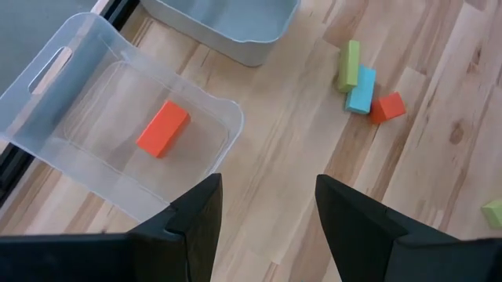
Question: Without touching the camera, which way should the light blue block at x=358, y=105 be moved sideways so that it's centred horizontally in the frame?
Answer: Left

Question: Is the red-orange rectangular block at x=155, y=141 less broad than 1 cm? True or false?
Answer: False

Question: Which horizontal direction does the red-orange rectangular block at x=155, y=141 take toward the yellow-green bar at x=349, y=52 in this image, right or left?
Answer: Right

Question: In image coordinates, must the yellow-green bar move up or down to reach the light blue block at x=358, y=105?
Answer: Down

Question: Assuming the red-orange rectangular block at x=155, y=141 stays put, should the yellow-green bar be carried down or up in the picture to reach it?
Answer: Down

